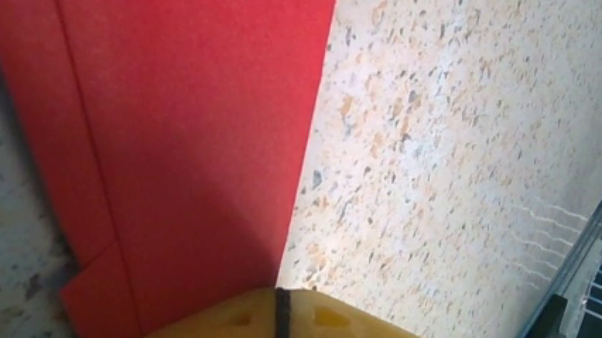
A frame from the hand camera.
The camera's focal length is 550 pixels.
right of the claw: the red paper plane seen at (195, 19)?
no

